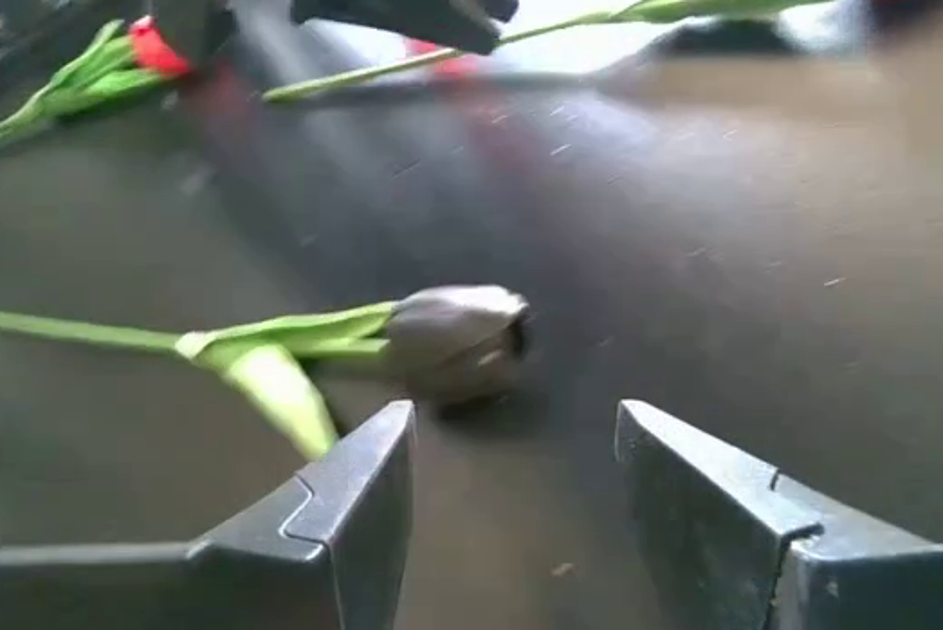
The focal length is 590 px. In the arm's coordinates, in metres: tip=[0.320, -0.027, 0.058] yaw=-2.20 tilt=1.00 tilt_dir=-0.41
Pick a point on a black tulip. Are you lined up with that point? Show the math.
Black tulip: pixel (457, 342)
Where the gripper would land if lowered straight down: (591, 526)
Offset right in the picture ≈ -0.027 m
Offset up in the picture ≈ 0.044 m
Picture right, in the arm's axes = (cos(yaw), sin(yaw)) = (cos(-2.20), sin(-2.20)) = (-0.589, -0.808)
Picture up, in the arm's axes = (-sin(yaw), cos(yaw)) = (0.808, -0.589)
Move = offset right × picture right + offset up × picture up = -0.027 × (-0.589, -0.808) + 0.044 × (0.808, -0.589) = (0.051, -0.004) m
New position = tip + move = (0.320, -0.027) + (0.051, -0.004) = (0.371, -0.031) m
Length of the move = √(0.051² + (-0.004)²) = 0.051 m
Lined up (within 0.02 m)? 0.051 ≥ 0.02, so no
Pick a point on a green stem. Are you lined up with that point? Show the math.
Green stem: pixel (285, 92)
Where the gripper would land if lowered straight down: (591, 526)
Offset right in the picture ≈ -0.147 m
Offset up in the picture ≈ 0.258 m
Picture right, in the arm's axes = (cos(yaw), sin(yaw)) = (cos(-2.20), sin(-2.20)) = (-0.589, -0.808)
Picture up, in the arm's axes = (-sin(yaw), cos(yaw)) = (0.808, -0.589)
Move = offset right × picture right + offset up × picture up = -0.147 × (-0.589, -0.808) + 0.258 × (0.808, -0.589) = (0.295, -0.033) m
New position = tip + move = (0.320, -0.027) + (0.295, -0.033) = (0.615, -0.060) m
Length of the move = √(0.295² + (-0.033)²) = 0.297 m
Lined up (within 0.02 m)? 0.297 ≥ 0.02, so no
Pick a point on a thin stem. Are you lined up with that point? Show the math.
Thin stem: pixel (17, 324)
Where the gripper would land if lowered straight down: (591, 526)
Offset right in the picture ≈ -0.273 m
Offset up in the picture ≈ 0.120 m
Picture right, in the arm's axes = (cos(yaw), sin(yaw)) = (cos(-2.20), sin(-2.20)) = (-0.589, -0.808)
Picture up, in the arm's axes = (-sin(yaw), cos(yaw)) = (0.808, -0.589)
Move = offset right × picture right + offset up × picture up = -0.273 × (-0.589, -0.808) + 0.120 × (0.808, -0.589) = (0.258, 0.150) m
New position = tip + move = (0.320, -0.027) + (0.258, 0.150) = (0.578, 0.123) m
Length of the move = √(0.258² + 0.150²) = 0.298 m
Lined up (within 0.02 m)? 0.298 ≥ 0.02, so no
